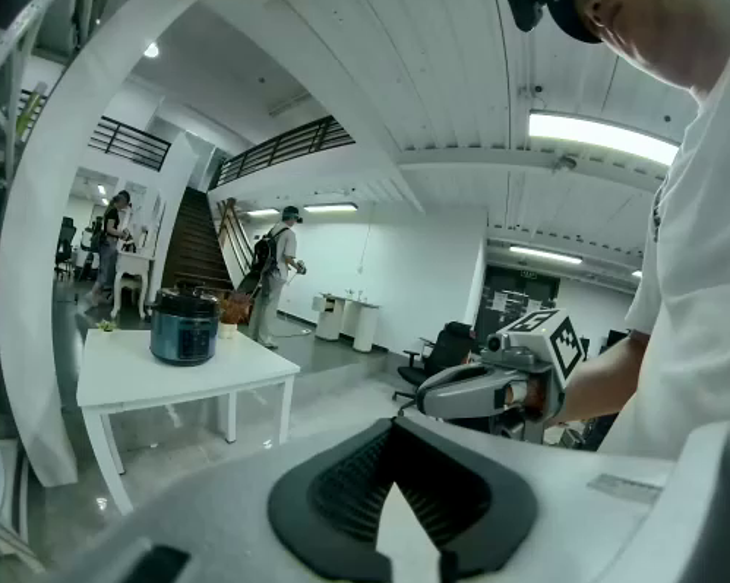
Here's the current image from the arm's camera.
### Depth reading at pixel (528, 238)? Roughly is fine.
Around 11 feet.

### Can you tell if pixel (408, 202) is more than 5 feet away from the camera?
Yes.

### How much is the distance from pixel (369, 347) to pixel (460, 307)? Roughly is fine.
Around 5 feet.

